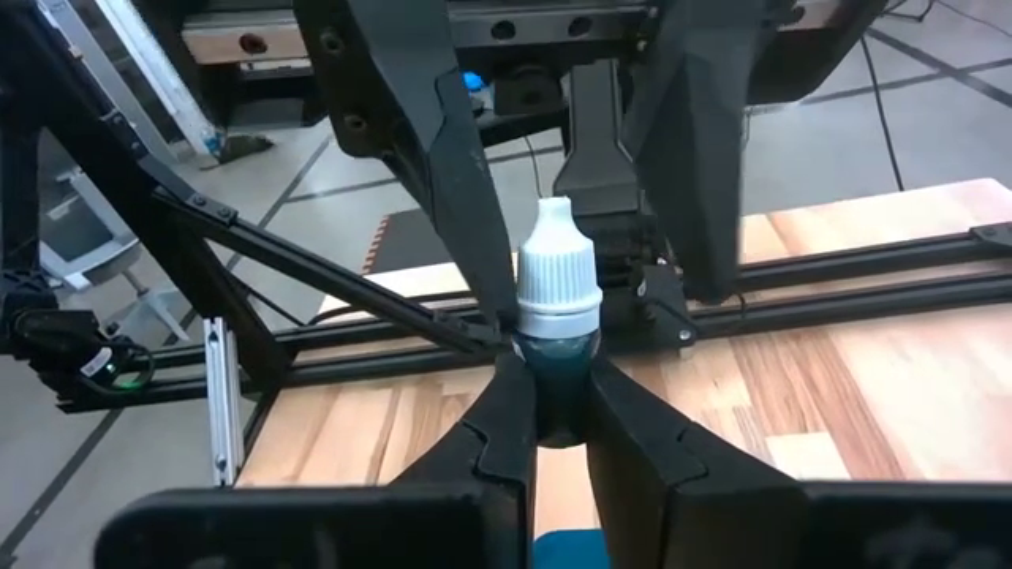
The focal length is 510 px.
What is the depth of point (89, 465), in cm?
171.9
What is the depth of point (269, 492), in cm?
3.6
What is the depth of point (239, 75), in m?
0.142
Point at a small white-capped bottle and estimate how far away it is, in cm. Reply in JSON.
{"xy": [557, 340], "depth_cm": 9.4}
